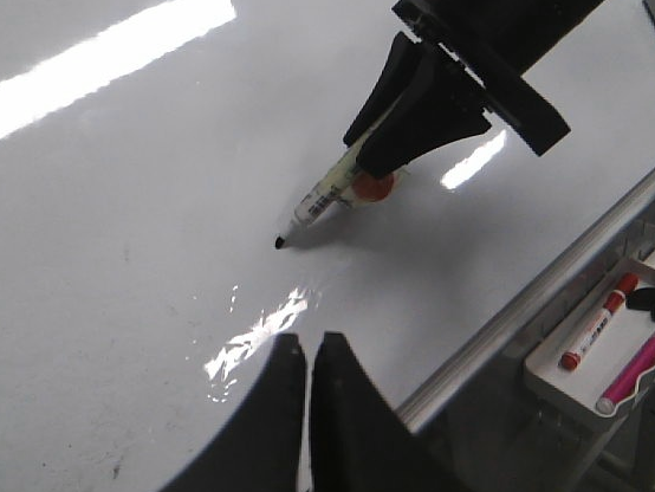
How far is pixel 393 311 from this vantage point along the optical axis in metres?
0.384

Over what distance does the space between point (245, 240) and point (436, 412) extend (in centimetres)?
16.0

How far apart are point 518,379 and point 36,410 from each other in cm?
41.9

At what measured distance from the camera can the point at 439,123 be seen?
12.09 inches

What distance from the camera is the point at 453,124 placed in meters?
0.308

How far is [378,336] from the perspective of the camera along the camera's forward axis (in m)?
0.376

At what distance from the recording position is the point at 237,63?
37.7cm

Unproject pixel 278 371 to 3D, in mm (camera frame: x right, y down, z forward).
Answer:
(-8, 20, 95)

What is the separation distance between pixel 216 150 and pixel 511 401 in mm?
373

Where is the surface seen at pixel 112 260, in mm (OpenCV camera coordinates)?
(-117, 8, 317)

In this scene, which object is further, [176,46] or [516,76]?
[176,46]

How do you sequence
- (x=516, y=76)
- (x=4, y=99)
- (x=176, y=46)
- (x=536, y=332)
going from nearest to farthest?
(x=516, y=76), (x=4, y=99), (x=176, y=46), (x=536, y=332)

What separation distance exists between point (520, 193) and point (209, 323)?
260mm

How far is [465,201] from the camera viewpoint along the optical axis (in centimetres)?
42.9

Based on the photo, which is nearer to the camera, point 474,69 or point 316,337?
point 474,69

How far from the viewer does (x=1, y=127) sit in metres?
0.309

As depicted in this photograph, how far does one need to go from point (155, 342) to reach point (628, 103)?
458 millimetres

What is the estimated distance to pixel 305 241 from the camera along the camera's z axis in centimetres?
36.9

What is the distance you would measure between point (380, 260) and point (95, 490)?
20.8cm

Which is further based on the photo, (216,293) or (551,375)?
(551,375)

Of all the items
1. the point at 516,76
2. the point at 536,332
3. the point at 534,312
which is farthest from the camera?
the point at 536,332

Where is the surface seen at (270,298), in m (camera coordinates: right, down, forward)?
(-0.035, 0.031, 0.351)

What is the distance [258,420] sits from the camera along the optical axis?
8.1cm
